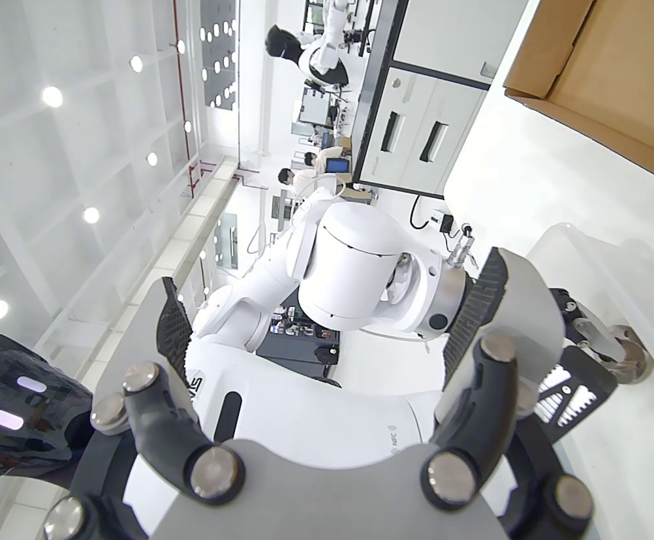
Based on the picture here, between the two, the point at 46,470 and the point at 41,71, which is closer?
the point at 46,470

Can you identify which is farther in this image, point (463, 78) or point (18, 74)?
point (18, 74)

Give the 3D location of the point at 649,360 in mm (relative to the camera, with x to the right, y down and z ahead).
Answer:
(287, 82, 253)

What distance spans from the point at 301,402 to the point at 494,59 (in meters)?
0.928

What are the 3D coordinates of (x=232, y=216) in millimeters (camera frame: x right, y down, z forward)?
(-2070, -1144, 6751)

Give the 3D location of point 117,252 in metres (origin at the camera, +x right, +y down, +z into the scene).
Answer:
(-3.573, -0.299, 5.353)

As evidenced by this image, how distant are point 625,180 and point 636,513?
12.57 inches

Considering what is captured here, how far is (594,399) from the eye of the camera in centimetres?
16.1

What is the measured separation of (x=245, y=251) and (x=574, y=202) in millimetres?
6609

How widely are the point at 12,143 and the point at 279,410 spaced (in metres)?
4.905

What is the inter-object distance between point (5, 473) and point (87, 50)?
5545mm

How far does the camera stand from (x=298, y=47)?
1.819 meters

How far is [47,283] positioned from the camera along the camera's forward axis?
425.9 cm

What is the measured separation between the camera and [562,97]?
0.398 m

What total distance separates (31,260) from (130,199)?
6.303ft

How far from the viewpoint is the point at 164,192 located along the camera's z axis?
245.59 inches

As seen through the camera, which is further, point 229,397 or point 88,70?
point 88,70

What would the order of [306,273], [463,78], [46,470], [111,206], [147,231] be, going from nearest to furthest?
[306,273] < [46,470] < [463,78] < [111,206] < [147,231]

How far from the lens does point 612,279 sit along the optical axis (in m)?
0.220

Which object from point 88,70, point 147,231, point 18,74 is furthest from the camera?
point 147,231

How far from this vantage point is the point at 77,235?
15.188 feet

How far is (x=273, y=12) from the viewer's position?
545.4 cm

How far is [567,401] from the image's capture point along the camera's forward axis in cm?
17.1
